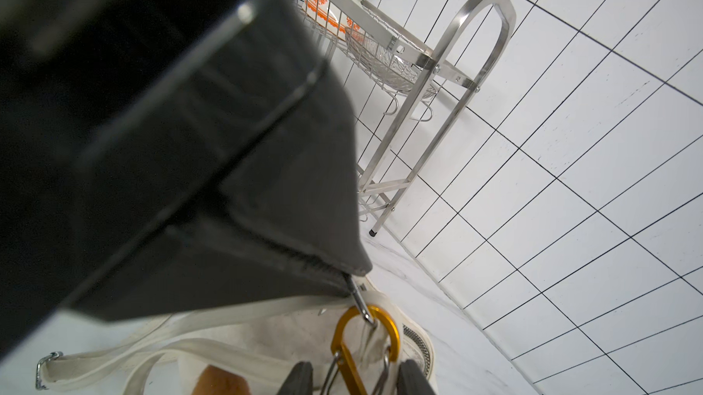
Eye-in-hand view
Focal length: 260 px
**Quick one: gripper-relative move to the orange carabiner, all three components? Reply in plain English.**
The move is 0.4 centimetres to the left, 1.2 centimetres up and 0.5 centimetres back.

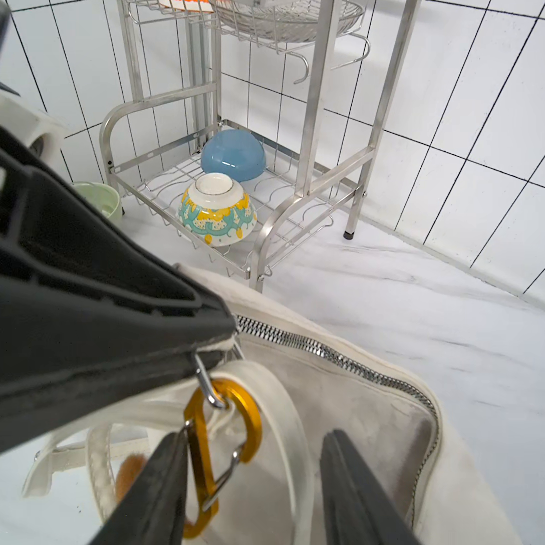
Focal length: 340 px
**Quick one: gripper-relative move to the orange carabiner, all three components? Reply in plain English.**
The move is 1.4 centimetres to the left, 0.6 centimetres down and 0.7 centimetres back.

